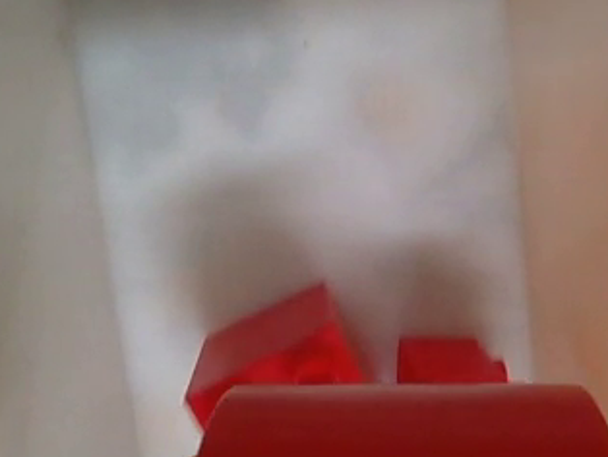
- pixel (97, 93) depth (from camera) (millimeters): 173
- lens-to-pixel (225, 275) distance (millimeters): 182
- pixel (200, 22) distance from viewpoint (millimeters): 172
- depth order pixel (423, 74) vs pixel (579, 35) - farther: pixel (423, 74)
- pixel (550, 310) distance to camera (millimeters): 166
